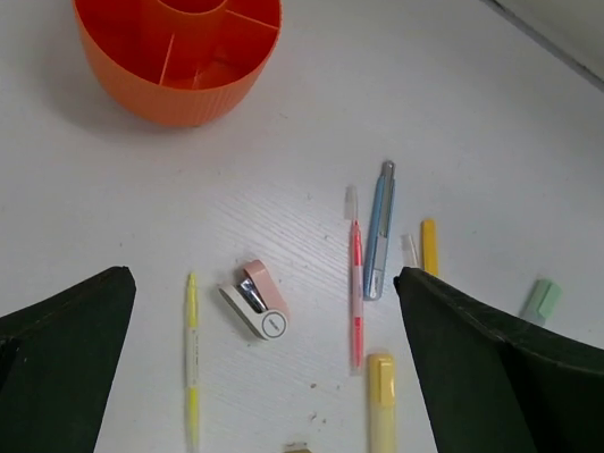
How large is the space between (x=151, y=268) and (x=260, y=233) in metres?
0.100

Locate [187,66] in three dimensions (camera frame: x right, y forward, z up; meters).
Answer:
(-0.092, 0.352, 0.129)

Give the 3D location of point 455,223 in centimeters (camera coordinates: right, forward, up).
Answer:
(16.4, 48.0, 0.4)

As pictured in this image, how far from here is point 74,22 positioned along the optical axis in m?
0.372

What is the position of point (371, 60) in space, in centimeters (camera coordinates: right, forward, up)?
(7.4, 47.4, 17.6)

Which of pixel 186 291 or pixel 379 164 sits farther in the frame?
pixel 379 164

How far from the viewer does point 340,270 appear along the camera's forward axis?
16.74 inches

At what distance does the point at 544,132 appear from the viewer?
0.547 metres

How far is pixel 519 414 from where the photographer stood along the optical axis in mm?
76

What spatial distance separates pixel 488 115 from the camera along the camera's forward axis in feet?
1.707

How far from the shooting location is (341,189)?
439 millimetres

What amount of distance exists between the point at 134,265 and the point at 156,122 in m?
0.119

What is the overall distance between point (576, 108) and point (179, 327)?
547 millimetres

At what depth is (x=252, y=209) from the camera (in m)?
0.404

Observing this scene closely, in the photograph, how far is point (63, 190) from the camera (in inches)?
13.79

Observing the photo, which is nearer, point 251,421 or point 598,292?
point 251,421

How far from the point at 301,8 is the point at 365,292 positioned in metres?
0.294

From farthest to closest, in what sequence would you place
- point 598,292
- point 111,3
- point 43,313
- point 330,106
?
point 598,292, point 330,106, point 111,3, point 43,313

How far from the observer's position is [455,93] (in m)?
0.508

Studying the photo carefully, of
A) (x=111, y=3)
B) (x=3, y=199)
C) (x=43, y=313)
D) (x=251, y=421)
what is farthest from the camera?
(x=251, y=421)

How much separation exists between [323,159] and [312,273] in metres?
0.111

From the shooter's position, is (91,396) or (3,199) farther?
(3,199)

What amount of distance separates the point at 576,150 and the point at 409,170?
9.79 inches
